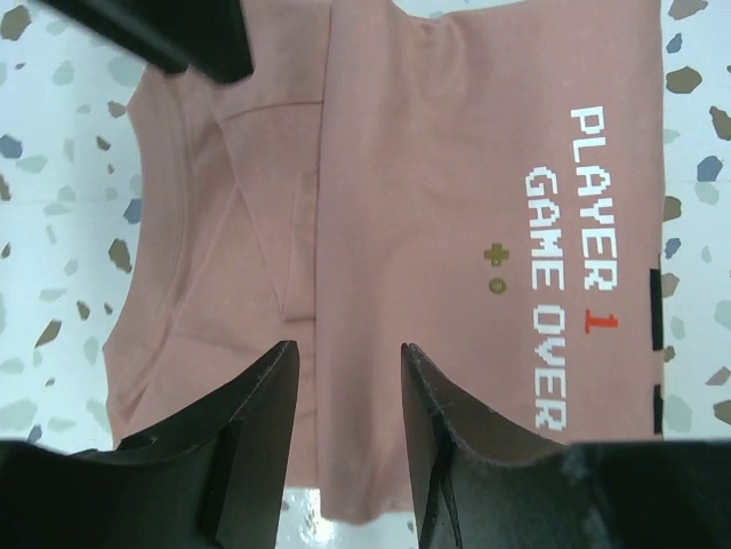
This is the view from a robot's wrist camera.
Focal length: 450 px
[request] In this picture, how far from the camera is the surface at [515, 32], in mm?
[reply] 201 millimeters or so.
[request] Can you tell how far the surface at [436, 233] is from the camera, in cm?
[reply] Estimated at 20.4 centimeters.
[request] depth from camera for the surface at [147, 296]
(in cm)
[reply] About 23.3 centimeters from the camera.
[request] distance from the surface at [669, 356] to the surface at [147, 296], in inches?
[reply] Approximately 10.8 inches.
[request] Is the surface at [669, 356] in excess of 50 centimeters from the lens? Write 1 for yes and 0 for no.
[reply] 0
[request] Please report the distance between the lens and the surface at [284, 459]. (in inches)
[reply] I'd say 4.9 inches.
